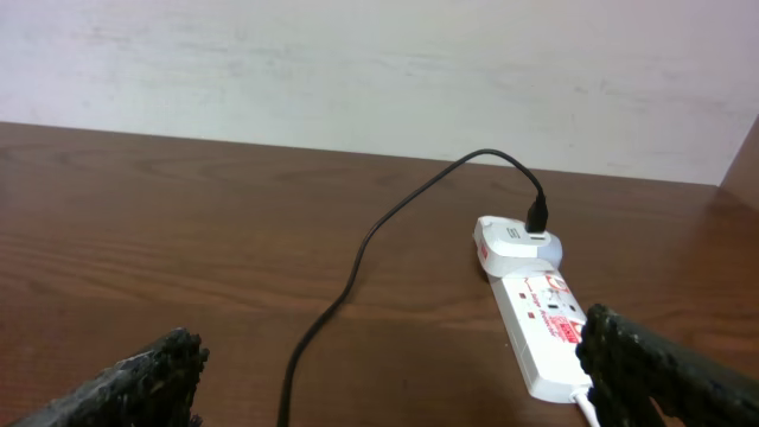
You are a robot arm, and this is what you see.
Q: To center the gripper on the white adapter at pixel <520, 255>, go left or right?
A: Right.
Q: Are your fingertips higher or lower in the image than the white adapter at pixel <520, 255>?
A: Lower.
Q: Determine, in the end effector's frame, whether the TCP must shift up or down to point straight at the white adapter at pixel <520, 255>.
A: Down.
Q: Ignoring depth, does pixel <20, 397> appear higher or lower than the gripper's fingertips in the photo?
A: Lower.
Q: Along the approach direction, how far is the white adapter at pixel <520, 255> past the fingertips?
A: Approximately 21.6 centimeters.
